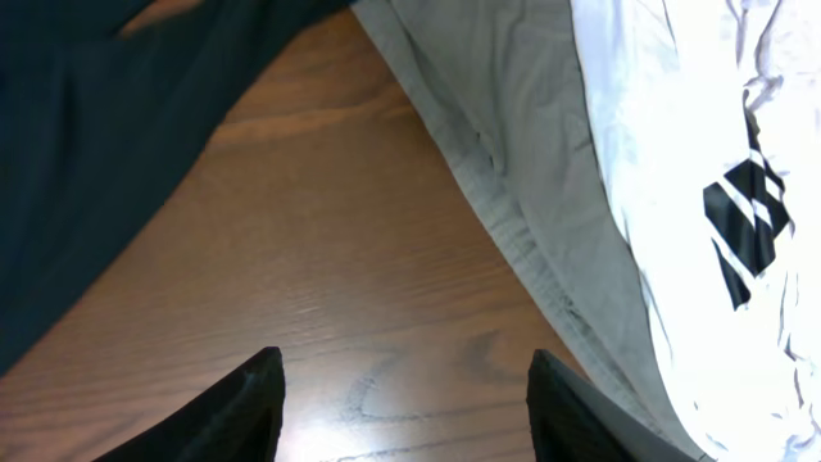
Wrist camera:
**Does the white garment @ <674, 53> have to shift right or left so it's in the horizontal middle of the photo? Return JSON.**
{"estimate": "left"}

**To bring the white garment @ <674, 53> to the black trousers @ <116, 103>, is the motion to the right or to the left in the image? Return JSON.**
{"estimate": "left"}

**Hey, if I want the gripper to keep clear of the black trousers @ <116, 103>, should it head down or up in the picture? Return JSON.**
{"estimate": "down"}

